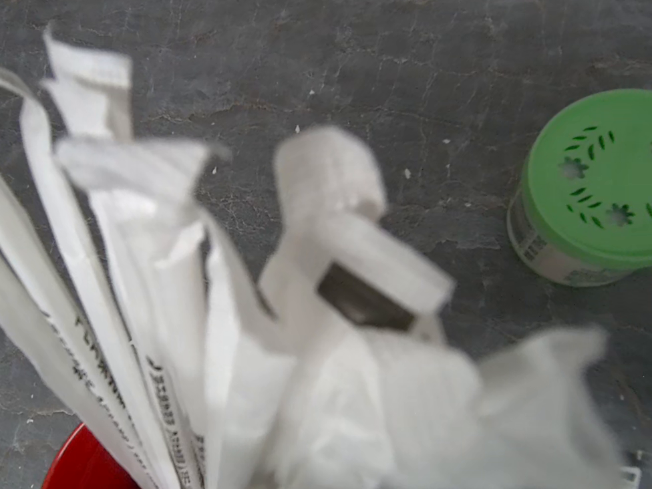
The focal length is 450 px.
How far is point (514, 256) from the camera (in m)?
0.227
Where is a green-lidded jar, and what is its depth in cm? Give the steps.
Location: (626, 193)
Edges: (583, 99), (648, 266)
Size in the image = √((648 - 583)² + (266 - 99)²) = 179 px
True size ≈ 6.8 cm
Depth = focal length · true size / size in the image = 450 · 6.8 / 179 = 17.1 cm
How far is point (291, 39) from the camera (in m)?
0.293
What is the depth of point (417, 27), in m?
0.269
